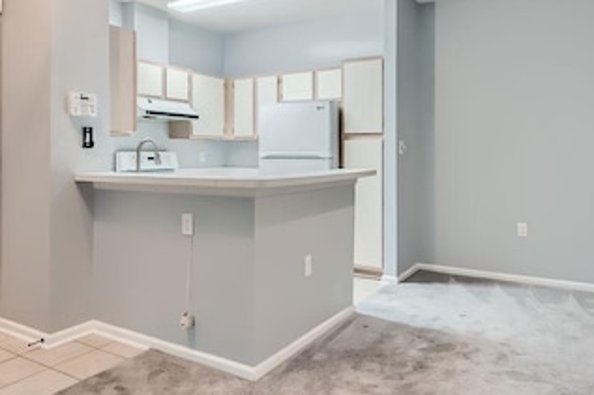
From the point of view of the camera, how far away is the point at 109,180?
10.0ft

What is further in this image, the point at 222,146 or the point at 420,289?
the point at 222,146

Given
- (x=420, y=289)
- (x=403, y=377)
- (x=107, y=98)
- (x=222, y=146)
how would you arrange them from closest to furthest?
1. (x=403, y=377)
2. (x=107, y=98)
3. (x=420, y=289)
4. (x=222, y=146)

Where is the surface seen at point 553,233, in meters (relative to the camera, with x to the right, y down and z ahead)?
(2.27, 0.30, 4.61)

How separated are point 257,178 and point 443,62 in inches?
125

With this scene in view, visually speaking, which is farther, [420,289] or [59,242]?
[420,289]

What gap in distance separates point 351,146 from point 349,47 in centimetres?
127

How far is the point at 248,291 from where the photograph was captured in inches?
107

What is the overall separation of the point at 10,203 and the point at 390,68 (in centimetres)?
328

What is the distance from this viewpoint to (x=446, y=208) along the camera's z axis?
16.7ft

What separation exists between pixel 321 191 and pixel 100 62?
5.51 ft

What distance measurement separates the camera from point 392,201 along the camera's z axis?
4.73 meters

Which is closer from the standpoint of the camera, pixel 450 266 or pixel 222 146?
pixel 450 266

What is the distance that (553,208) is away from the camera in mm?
4598

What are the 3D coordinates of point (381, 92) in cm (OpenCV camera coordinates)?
(82, -104, 494)

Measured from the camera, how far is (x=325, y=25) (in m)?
5.79

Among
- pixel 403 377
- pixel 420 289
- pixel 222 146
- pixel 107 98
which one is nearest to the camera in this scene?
pixel 403 377

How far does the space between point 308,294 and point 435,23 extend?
3.19m

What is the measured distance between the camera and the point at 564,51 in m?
4.42

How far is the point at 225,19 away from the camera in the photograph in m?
5.76

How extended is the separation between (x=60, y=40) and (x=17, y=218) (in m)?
1.16

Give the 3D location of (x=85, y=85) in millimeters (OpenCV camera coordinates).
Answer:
(-1356, -727, 3194)

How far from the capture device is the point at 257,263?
269cm
